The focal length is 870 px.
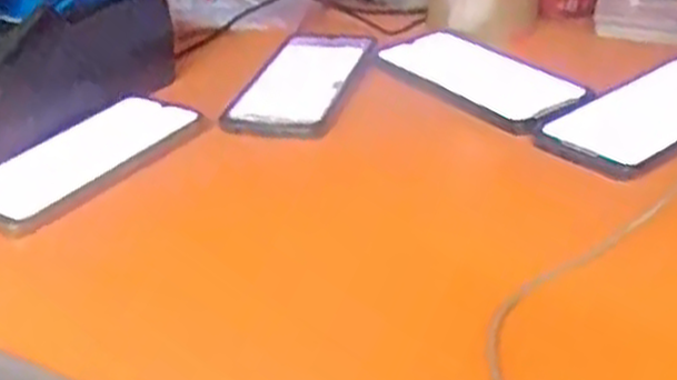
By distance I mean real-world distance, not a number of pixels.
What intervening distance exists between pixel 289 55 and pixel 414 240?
0.19 m

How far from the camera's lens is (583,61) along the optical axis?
2.494 ft

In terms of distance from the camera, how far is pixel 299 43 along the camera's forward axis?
0.74 m

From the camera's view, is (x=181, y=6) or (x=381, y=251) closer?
(x=381, y=251)

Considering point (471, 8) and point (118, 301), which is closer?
point (118, 301)

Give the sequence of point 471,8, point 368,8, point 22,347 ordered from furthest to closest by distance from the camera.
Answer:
point 368,8, point 471,8, point 22,347

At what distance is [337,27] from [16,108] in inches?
12.75

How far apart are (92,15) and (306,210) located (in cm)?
20.6

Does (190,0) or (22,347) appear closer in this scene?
(22,347)

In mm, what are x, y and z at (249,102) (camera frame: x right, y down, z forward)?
(-66, -65, 646)

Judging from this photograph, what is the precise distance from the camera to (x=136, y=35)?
653 millimetres

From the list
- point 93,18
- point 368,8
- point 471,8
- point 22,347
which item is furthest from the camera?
point 368,8

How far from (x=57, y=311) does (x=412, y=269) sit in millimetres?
261

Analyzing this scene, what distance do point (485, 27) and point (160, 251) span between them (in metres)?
0.34

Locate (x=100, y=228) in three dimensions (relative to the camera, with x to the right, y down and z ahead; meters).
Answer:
(-0.153, 0.025, 0.558)

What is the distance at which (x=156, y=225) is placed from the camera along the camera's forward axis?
0.58 m

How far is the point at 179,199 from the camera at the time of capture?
23.42 inches

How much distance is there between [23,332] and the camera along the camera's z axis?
547 millimetres

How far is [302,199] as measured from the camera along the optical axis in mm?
648

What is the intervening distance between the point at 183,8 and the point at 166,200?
28.4cm

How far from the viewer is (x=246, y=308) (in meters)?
0.63

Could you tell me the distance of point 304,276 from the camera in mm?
649

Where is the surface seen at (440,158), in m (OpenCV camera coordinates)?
(0.080, -0.025, 0.679)
